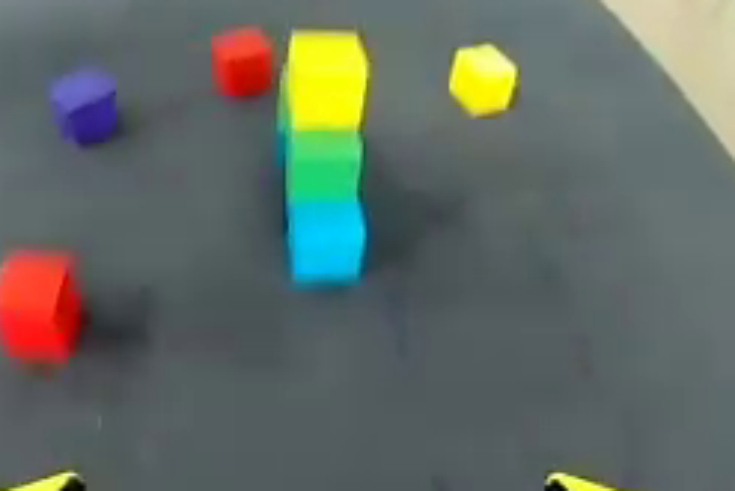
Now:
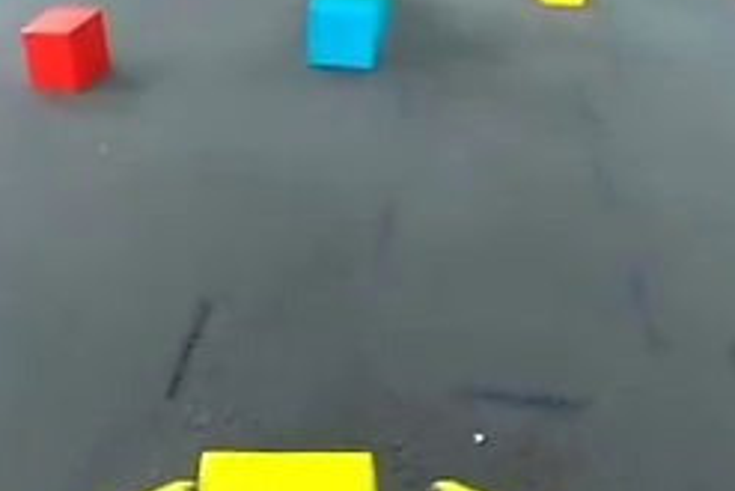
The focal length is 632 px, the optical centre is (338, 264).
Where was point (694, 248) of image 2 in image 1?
[661, 425]
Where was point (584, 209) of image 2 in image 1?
[578, 414]
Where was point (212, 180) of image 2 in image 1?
[273, 470]
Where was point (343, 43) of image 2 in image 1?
[328, 257]
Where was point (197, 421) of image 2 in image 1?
out of view
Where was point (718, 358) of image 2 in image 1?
out of view
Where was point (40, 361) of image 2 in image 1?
out of view
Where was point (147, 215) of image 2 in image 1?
out of view
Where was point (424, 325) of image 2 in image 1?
out of view
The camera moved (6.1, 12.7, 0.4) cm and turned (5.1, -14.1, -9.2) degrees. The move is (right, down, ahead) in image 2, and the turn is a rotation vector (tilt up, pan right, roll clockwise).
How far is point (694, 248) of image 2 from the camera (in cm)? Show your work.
In image 1: (661, 425)
Lens distortion: too large to triangulate
Depth by eye ~ 19.9 cm
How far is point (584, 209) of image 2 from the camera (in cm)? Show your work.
In image 1: (578, 414)
Lens distortion: too large to triangulate
Depth by eye ~ 21.2 cm
